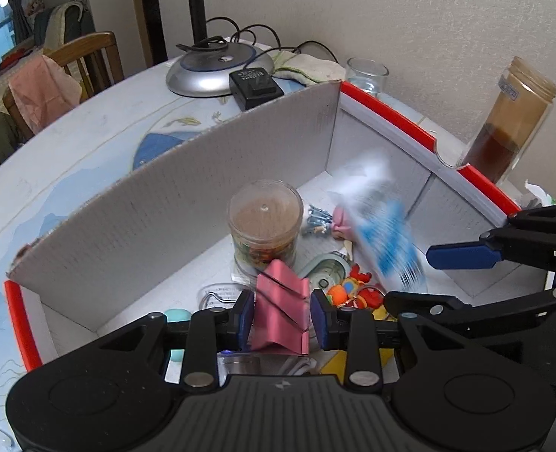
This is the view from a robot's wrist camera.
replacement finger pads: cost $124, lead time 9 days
> What's the z-distance of the surface at (477, 248) from the camera? Tell me briefly.
13.9 centimetres, roughly.
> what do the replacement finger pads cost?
The replacement finger pads cost $124.
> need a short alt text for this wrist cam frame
A black gripper reaches into an open box of assorted small items on a table.
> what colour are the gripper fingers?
The gripper fingers are black.
> Compute the depth of the pale table at (96, 136) in camera coordinates. Tell me briefly.
Roughly 33.4 centimetres from the viewpoint.
> Between the open white cardboard box at (179, 219) and the surface at (196, 72), what's closest to the camera? Answer in a sentence.
The open white cardboard box at (179, 219) sits closer.
> Nearer to camera: the surface at (104, 362), or the spot at (283, 309)? Answer in a sentence.
The surface at (104, 362) sits closer.
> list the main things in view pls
In view are a black gripper, an open box with red edges, a jar with a brownish lid, a pink block-like object, a colourful toy-like item, a wooden chair and a clear glass.
